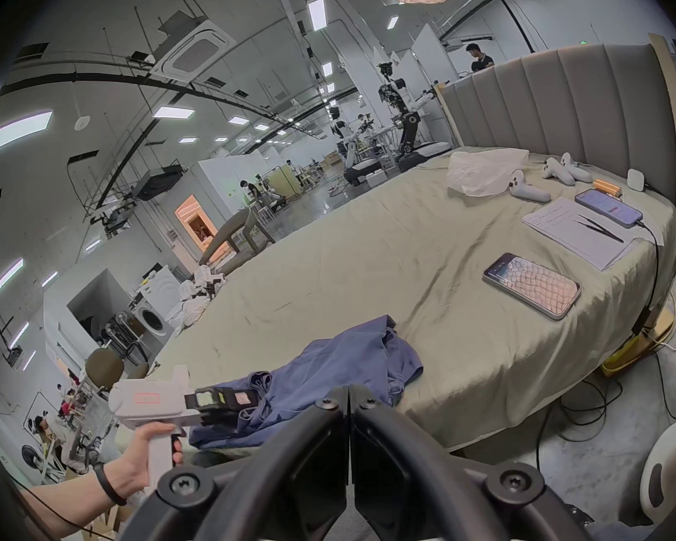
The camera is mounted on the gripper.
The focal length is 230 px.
Along the optical axis, point (191, 350) is offset behind the phone at (530, 285) by 48 cm.
Along the optical axis, point (431, 115) is offset behind point (315, 234) by 222 cm.
Along the optical axis, point (163, 230) is offset behind point (524, 440) by 610 cm.
Along the optical axis, point (329, 250) is offset behind point (278, 389) by 43 cm.
The distance separating point (431, 115) and the phone at (530, 285) is roughly 419 cm.
Measured in 3D, the distance from point (163, 230) to point (329, 250) is 829 cm.
